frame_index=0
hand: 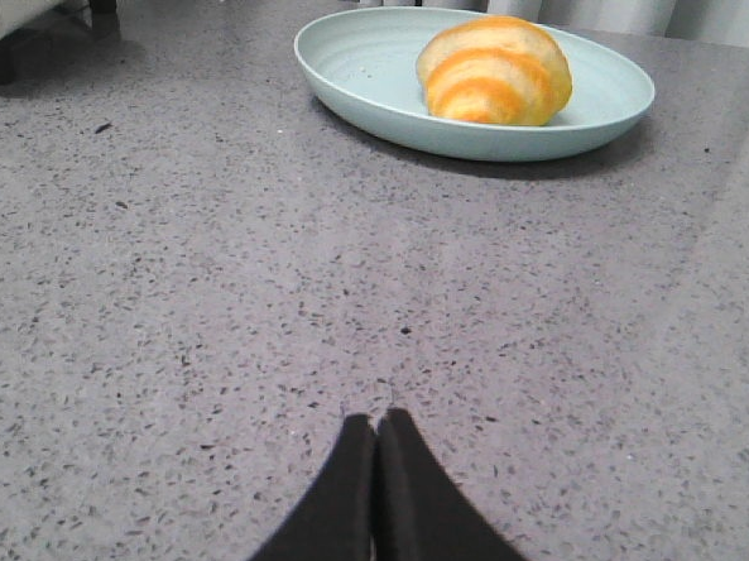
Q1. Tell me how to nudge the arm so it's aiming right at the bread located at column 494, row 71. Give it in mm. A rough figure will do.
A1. Right: 58 mm; up: 64 mm

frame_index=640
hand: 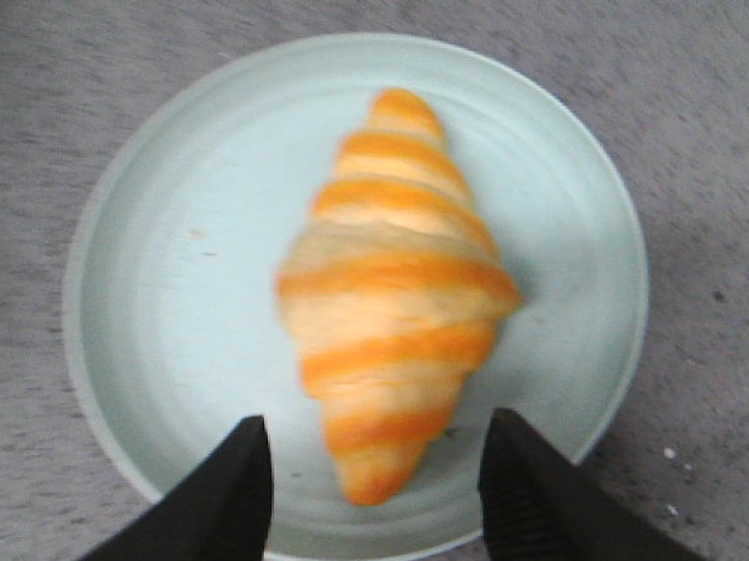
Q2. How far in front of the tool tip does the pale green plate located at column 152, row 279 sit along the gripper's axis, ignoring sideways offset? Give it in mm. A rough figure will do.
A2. 132 mm

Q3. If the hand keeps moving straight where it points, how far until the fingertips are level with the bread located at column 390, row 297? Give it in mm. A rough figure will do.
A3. 81 mm

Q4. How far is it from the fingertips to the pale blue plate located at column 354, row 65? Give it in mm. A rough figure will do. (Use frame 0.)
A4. 333 mm

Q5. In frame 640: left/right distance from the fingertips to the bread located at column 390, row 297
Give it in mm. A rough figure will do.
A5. Right: 3 mm

